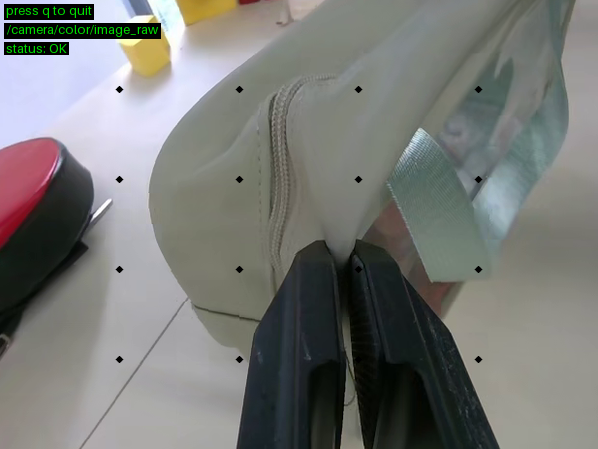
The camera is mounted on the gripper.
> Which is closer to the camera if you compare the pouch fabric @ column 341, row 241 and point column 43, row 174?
The pouch fabric @ column 341, row 241
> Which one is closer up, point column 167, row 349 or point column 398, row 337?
Point column 398, row 337
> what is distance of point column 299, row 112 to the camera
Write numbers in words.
Ten centimetres
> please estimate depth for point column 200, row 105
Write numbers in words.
Fourteen centimetres
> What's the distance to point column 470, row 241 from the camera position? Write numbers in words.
Thirteen centimetres
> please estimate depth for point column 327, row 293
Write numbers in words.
Seven centimetres
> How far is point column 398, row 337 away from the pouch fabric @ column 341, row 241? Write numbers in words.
Three centimetres
